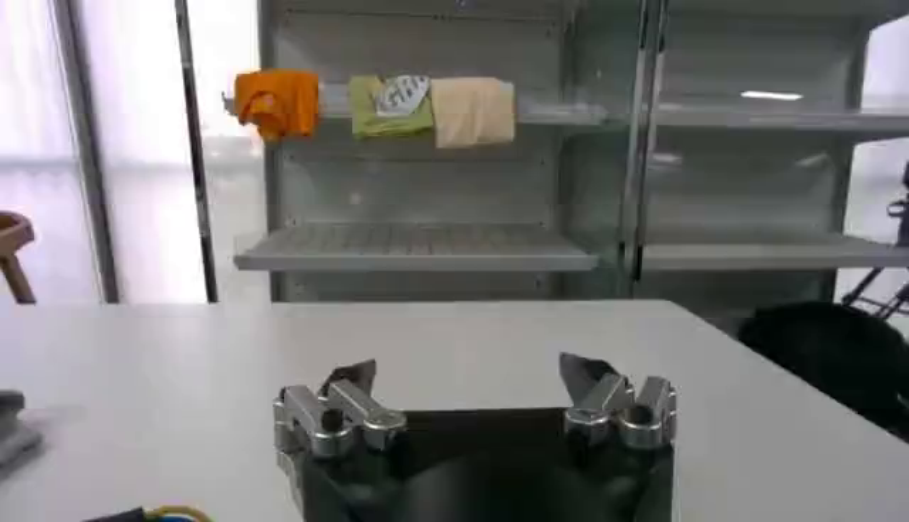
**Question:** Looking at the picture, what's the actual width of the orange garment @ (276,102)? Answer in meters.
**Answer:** around 0.186 meters

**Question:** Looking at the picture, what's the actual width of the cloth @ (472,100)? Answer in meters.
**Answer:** around 0.191 meters

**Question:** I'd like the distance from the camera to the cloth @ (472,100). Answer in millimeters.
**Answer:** around 1098 millimeters

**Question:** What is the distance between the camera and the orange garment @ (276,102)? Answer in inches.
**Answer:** around 41.4 inches

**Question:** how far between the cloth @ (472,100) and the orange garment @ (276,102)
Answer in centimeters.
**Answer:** around 44.5 centimeters

